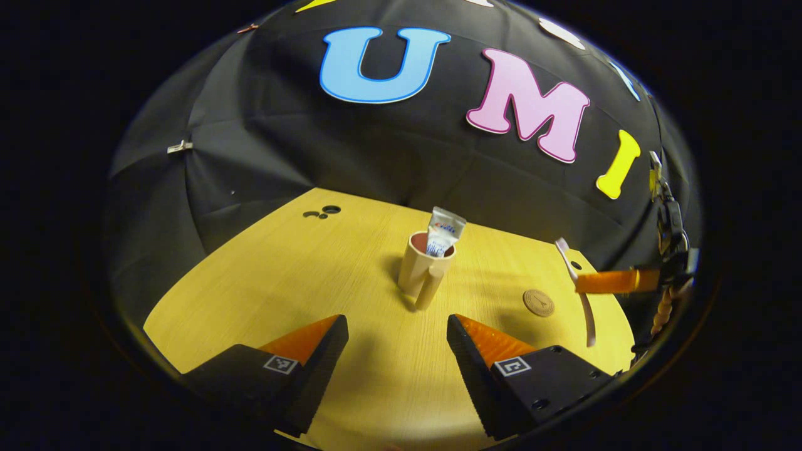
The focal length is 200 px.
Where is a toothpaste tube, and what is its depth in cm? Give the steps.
Position in the image: (447, 224)
Edge pixels: (428, 228), (457, 240)
Size in the image = √((457 − 428)² + (240 − 228)²) = 31 px
True size ≈ 4.4 cm
Depth = focal length × true size ÷ size in the image = 200 × 4.4 ÷ 31 = 28.4 cm
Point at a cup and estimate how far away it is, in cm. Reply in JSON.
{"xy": [421, 289], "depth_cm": 25.0}
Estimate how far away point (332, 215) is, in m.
0.496
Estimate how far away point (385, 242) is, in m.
0.434
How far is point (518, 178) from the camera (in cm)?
46.0
